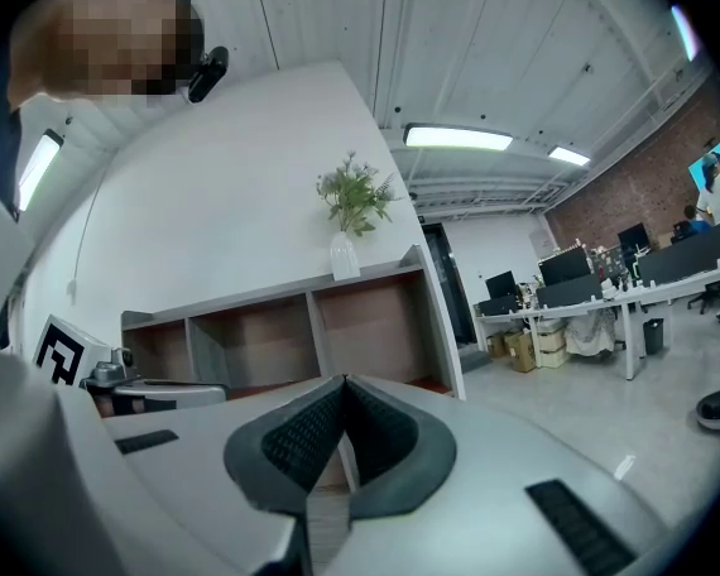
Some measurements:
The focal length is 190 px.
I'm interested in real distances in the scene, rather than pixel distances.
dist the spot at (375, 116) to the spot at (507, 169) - 256.8 cm.
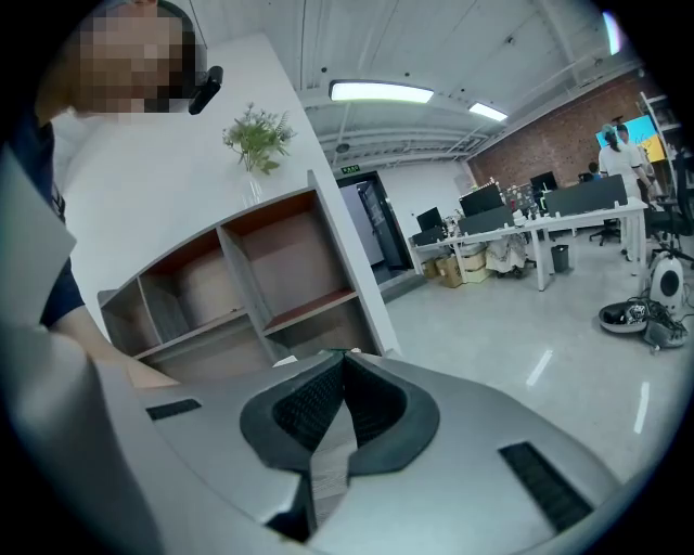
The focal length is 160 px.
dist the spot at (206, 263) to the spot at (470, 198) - 279.1 cm.
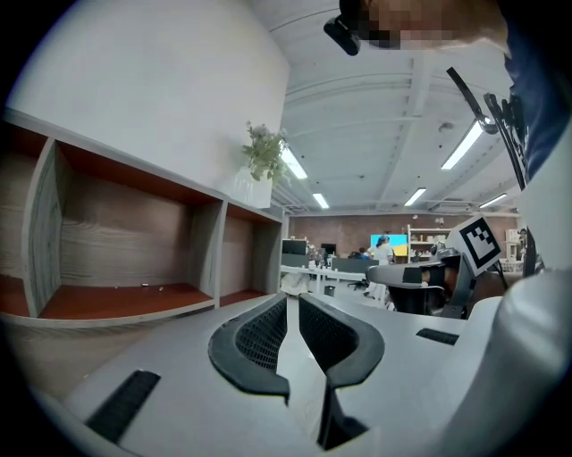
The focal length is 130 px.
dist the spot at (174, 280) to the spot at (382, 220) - 559.6 cm.
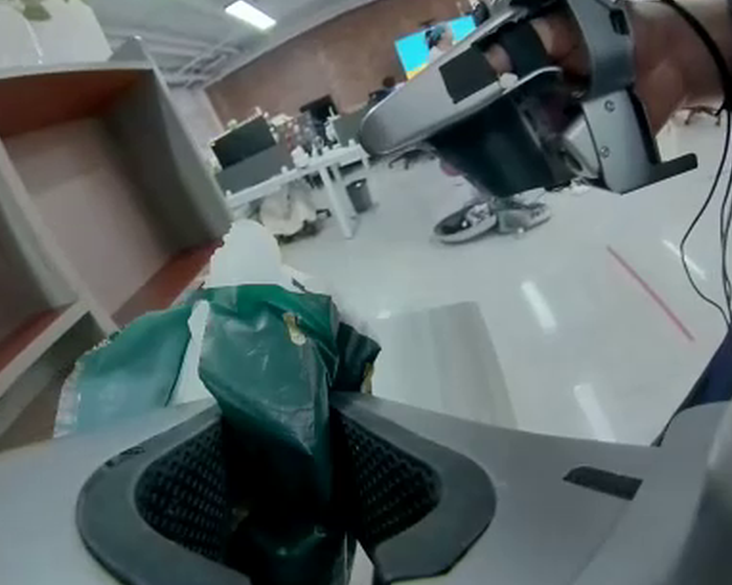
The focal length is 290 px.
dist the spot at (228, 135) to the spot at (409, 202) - 187.4 cm.
